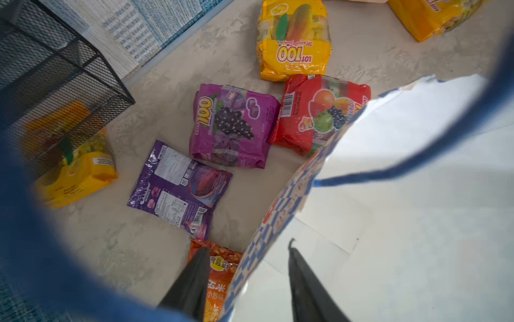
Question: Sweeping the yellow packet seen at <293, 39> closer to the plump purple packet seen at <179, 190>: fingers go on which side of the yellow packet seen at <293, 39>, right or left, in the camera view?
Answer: Right.

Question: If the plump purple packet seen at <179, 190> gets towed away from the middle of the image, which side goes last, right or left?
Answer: Right.

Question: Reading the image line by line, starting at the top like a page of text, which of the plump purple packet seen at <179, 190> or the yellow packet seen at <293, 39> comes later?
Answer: The plump purple packet.

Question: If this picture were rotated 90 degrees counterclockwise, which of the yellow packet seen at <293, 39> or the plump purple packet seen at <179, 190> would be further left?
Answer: The yellow packet.

